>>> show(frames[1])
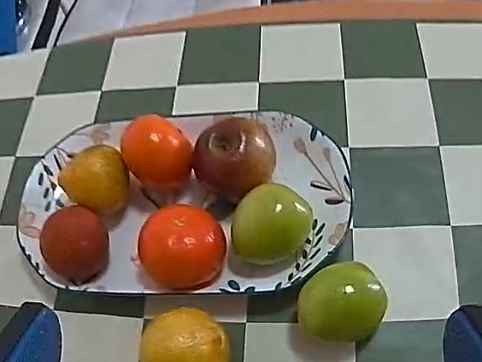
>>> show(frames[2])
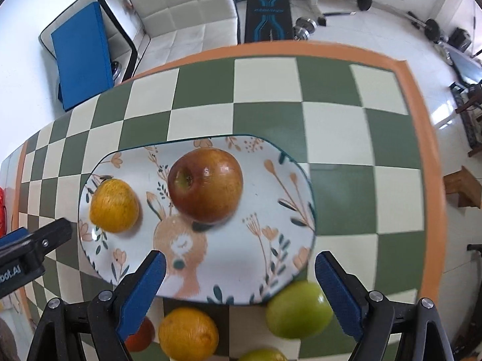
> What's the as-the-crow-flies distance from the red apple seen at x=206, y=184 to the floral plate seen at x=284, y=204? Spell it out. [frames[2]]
eight centimetres
